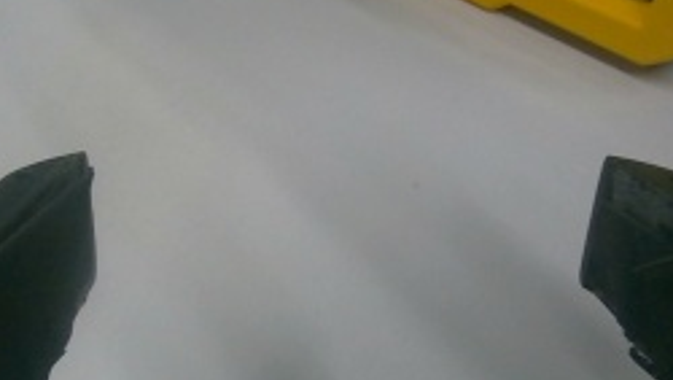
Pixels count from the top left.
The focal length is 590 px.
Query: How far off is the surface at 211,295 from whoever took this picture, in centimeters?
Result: Approximately 18.3 cm
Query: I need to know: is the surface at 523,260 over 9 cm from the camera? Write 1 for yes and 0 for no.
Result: 1
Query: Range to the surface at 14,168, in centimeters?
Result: Approximately 21.8 cm
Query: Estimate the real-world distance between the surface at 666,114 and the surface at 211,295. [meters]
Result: Approximately 0.173 m
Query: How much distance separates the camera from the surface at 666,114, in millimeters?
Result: Approximately 221 mm
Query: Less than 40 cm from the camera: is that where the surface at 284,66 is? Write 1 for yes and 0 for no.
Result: 1
